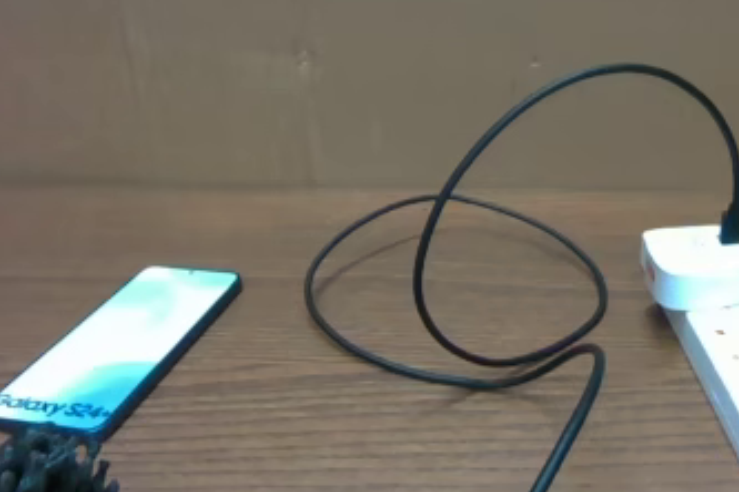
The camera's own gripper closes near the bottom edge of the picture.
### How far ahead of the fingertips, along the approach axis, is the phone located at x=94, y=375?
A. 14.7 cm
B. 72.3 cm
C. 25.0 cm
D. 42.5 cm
C

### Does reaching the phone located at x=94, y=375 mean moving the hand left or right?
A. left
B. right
A

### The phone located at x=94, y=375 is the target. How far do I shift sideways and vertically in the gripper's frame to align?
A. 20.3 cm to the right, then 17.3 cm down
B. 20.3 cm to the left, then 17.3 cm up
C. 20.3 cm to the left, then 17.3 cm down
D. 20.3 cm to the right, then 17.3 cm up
C

